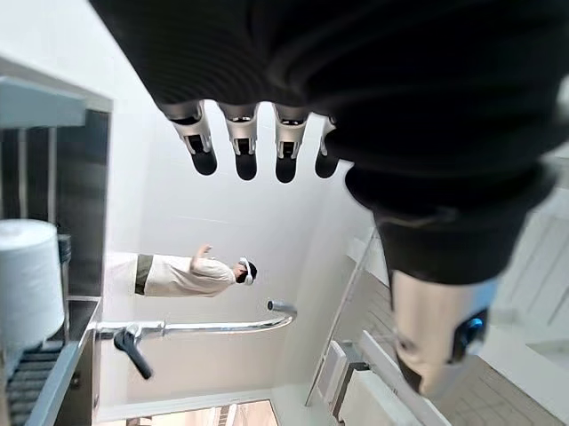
what is distance of pixel (296, 120) to the camera
Answer in centimeters.

14.3

What's the distance from my viewpoint to pixel (504, 260) in centimeters?

6.2

3 cm — is pixel (155, 27) closer than that to the camera? True or false?

False.

What's the depth to pixel (425, 265) in centimeters?

6.4

